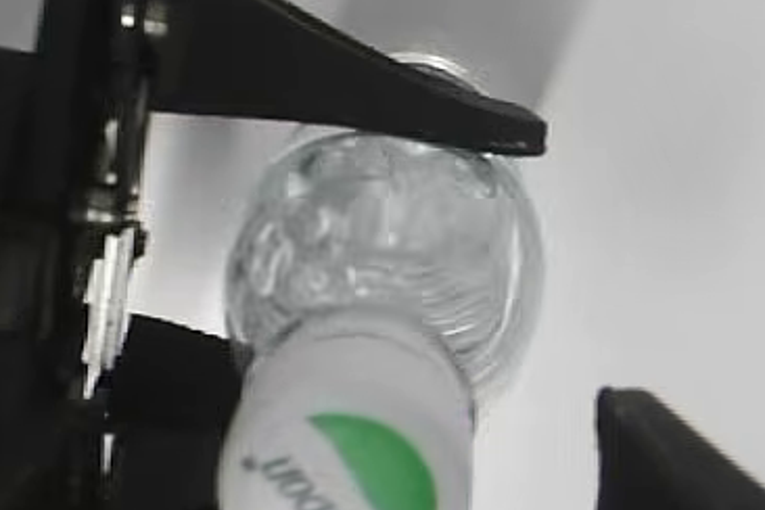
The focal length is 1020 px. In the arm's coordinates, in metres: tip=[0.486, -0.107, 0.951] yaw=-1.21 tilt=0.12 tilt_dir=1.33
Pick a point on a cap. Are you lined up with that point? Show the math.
Cap: at (345, 471)
Where the gripper would land: (350, 475)
Offset right in the image ≈ -0.001 m
Offset up in the image ≈ 0.001 m
Image right, in the arm's axes = (cos(yaw), sin(yaw)) = (cos(-1.21), sin(-1.21)) = (0.353, -0.936)
Image up, in the arm's axes = (-sin(yaw), cos(yaw)) = (0.936, 0.353)
Move = offset right * image right + offset up * image up = -0.001 * (0.353, -0.936) + 0.001 * (0.936, 0.353) = (0.001, 0.001) m
Target = tip + move = (0.486, -0.107) + (0.001, 0.001) = (0.487, -0.106) m
Distance to move = sqrt(0.001^2 + 0.001^2) = 0.001 m
Lined up (within 0.02 m)? 0.001 < 0.02, so yes
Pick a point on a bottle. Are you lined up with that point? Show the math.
Bottle: at (389, 247)
Where the gripper would land: (350, 475)
Offset right in the image ≈ 0.001 m
Offset up in the image ≈ 0.006 m
Image right, in the arm's axes = (cos(yaw), sin(yaw)) = (cos(-1.21), sin(-1.21)) = (0.353, -0.936)
Image up, in the arm's axes = (-sin(yaw), cos(yaw)) = (0.936, 0.353)
Move = offset right * image right + offset up * image up = 0.001 * (0.353, -0.936) + 0.006 * (0.936, 0.353) = (0.006, 0.001) m
Target = tip + move = (0.486, -0.107) + (0.006, 0.001) = (0.492, -0.106) m
Distance to move = sqrt(0.006^2 + 0.001^2) = 0.006 m
Lined up (within 0.02 m)? 0.006 < 0.02, so yes
